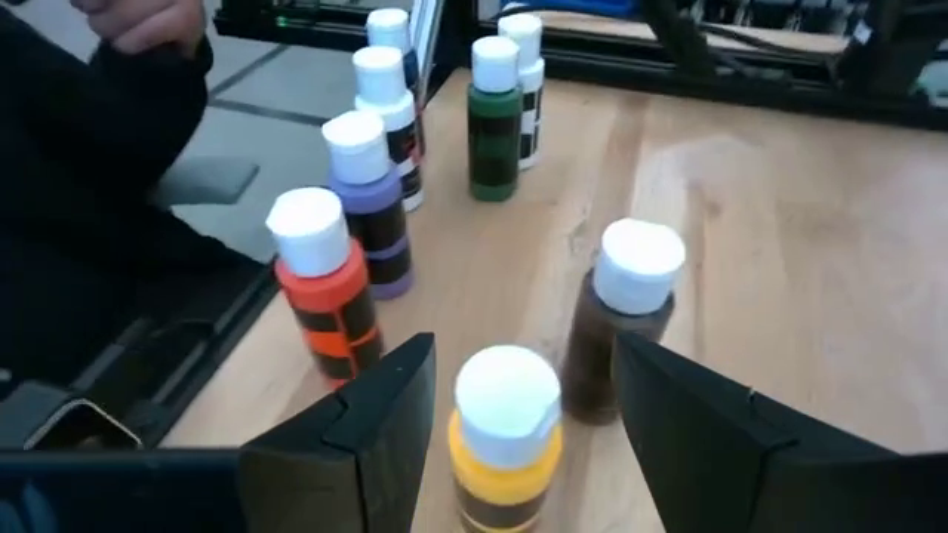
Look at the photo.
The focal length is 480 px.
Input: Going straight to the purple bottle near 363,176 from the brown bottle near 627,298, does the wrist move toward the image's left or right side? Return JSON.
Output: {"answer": "left"}
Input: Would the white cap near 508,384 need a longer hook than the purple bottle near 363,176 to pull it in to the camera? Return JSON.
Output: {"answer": "no"}
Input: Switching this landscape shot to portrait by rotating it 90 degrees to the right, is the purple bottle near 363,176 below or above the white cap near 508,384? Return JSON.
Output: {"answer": "above"}
